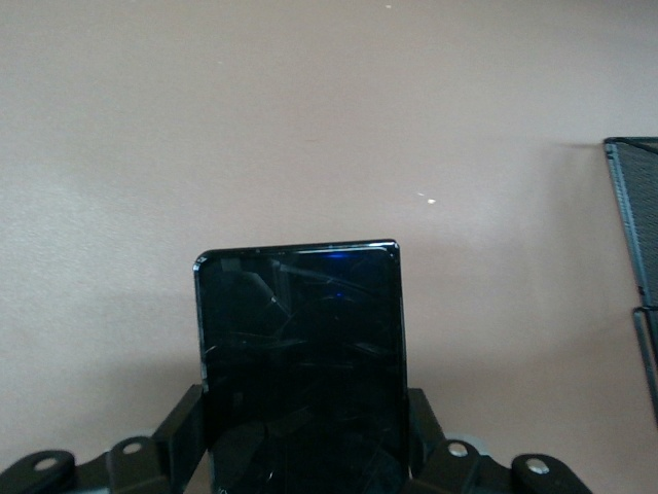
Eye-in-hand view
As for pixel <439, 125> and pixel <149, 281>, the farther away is pixel <439, 125>.
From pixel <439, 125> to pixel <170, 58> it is 16 centimetres.
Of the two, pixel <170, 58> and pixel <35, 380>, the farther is pixel <170, 58>.
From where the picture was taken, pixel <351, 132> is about 23 centimetres away.
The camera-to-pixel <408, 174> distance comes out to 24 centimetres.
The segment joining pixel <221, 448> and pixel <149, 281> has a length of 9 centimetres.
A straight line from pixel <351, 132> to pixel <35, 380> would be 20 centimetres long.
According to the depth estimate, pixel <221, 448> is 13 centimetres from the camera.
